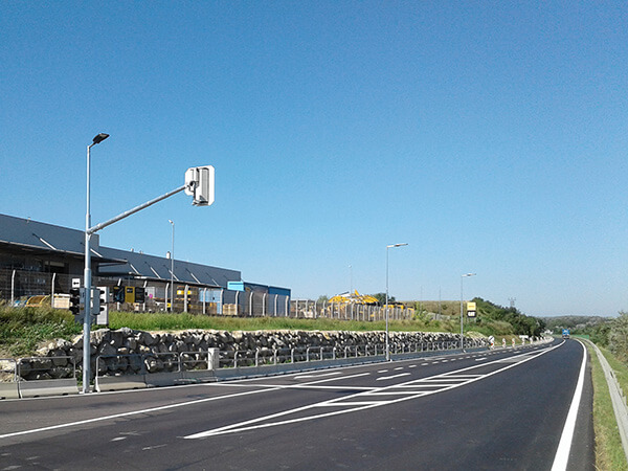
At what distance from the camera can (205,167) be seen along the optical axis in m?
19.4

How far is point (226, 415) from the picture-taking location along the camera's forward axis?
49.3ft

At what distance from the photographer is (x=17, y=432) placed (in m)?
12.1

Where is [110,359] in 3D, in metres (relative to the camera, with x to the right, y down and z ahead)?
(-8.13, 4.96, 23.59)

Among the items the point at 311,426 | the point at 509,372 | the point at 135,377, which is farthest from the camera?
the point at 509,372

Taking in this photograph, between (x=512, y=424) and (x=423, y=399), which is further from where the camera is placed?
(x=423, y=399)

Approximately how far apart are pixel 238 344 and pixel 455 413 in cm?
1895

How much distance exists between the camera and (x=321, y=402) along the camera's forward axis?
17797 mm

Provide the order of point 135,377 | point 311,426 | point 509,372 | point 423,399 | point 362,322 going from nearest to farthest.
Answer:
point 311,426
point 423,399
point 135,377
point 509,372
point 362,322

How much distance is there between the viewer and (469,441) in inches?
473

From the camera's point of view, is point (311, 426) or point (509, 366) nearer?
point (311, 426)

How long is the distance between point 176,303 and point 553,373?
23.4 meters

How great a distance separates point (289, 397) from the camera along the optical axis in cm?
1933

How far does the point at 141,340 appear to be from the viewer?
25641 millimetres

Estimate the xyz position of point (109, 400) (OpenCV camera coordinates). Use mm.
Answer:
(-6297, 5073, 18172)

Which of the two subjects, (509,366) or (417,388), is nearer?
(417,388)

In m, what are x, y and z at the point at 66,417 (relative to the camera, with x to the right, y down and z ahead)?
(-6.08, 4.46, 14.50)

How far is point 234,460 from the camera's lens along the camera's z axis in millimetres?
9719

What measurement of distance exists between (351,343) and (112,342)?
27.4 metres

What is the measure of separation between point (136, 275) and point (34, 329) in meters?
43.1

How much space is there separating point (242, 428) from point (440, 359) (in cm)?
3823

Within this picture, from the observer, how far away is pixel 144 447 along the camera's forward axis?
1077 centimetres

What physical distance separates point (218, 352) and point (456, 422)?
1536cm
